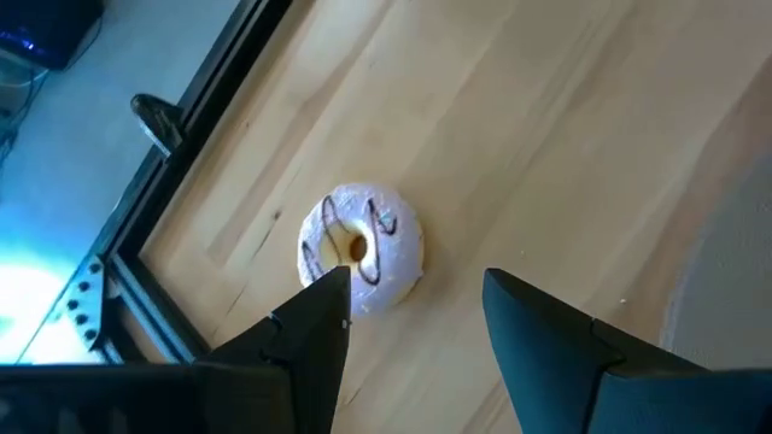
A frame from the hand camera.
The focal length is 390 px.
The axial distance from the jaws to the pink chocolate-drizzled donut at (360,246) is 5.3 in.
The side-to-side move that centers the gripper on the pink chocolate-drizzled donut at (360,246) is 1.2 in to the left.
